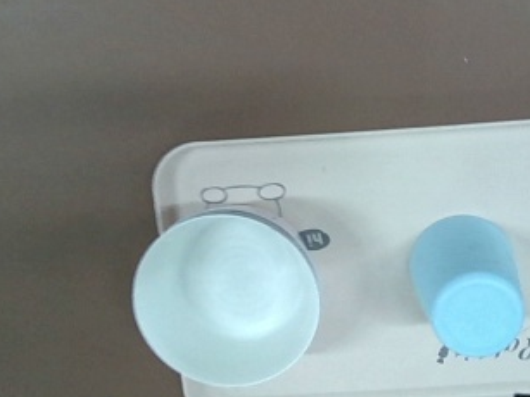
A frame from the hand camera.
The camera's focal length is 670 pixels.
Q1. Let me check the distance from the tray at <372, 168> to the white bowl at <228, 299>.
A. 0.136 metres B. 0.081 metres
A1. A. 0.136 metres

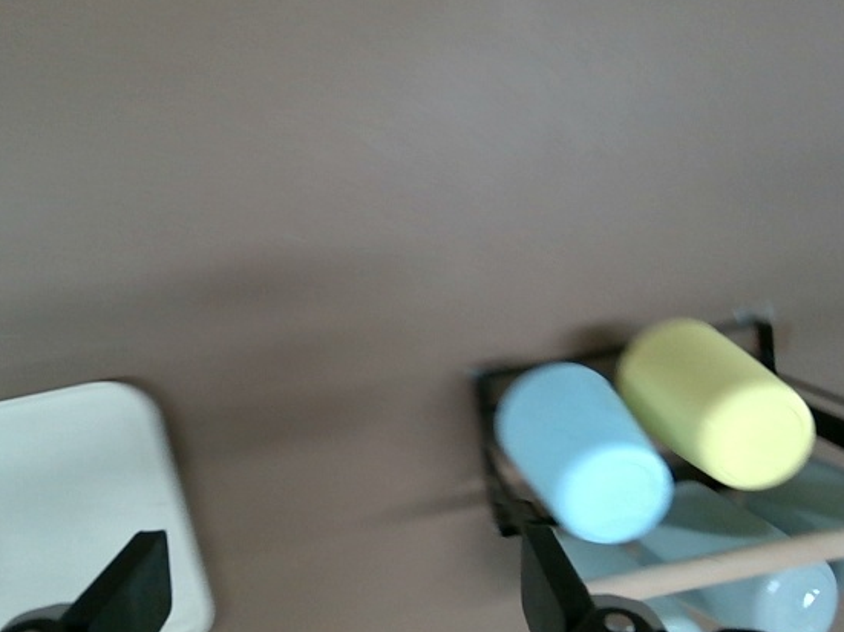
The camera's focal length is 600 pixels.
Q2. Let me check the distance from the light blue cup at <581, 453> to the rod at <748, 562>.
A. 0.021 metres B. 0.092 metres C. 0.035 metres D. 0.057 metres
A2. B. 0.092 metres

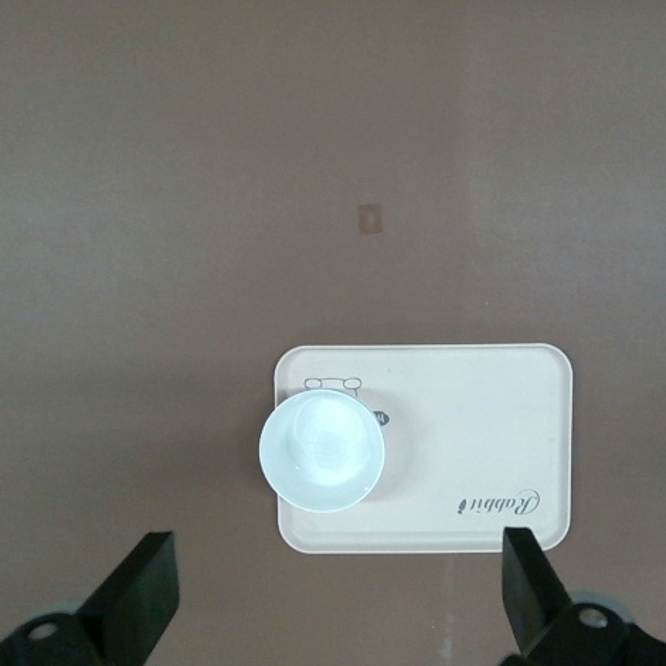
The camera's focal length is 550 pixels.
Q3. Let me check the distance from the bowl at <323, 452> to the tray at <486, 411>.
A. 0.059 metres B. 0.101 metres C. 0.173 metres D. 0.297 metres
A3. C. 0.173 metres

